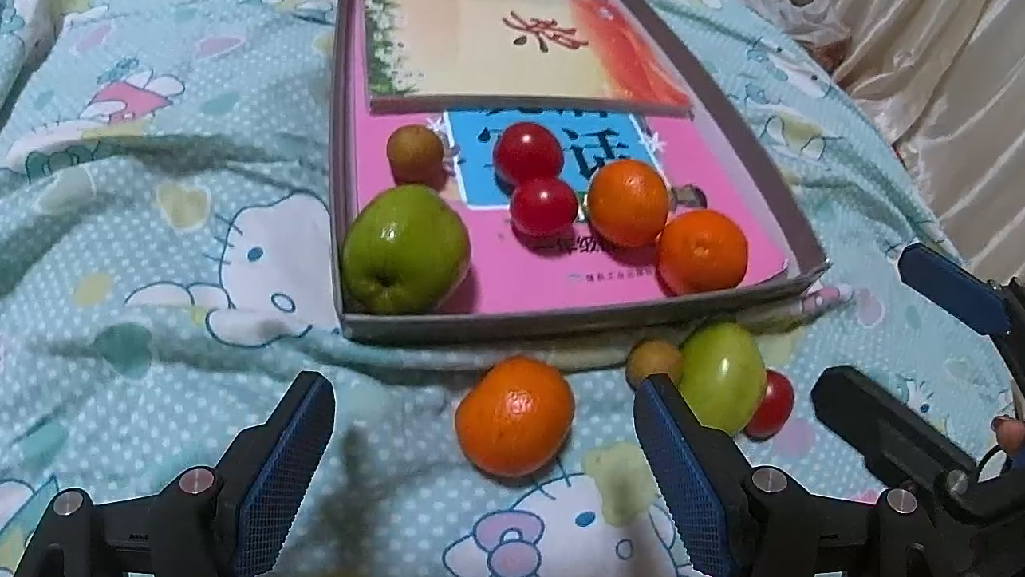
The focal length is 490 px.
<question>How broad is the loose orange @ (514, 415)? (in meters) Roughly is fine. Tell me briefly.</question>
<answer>The true width of the loose orange @ (514, 415) is 0.04 m.</answer>
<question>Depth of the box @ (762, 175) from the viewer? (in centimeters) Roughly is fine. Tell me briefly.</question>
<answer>The box @ (762, 175) lies at roughly 25 cm from the camera.</answer>
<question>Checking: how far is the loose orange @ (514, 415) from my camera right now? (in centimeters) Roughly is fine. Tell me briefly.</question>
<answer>The loose orange @ (514, 415) appears at a camera distance of 15 cm.</answer>
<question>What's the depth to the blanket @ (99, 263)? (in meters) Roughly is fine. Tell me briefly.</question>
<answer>The blanket @ (99, 263) sits 0.16 m from the camera.</answer>
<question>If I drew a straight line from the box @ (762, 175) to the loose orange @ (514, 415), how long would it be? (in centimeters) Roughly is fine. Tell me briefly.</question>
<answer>The distance of the box @ (762, 175) from the loose orange @ (514, 415) is about 20 cm.</answer>
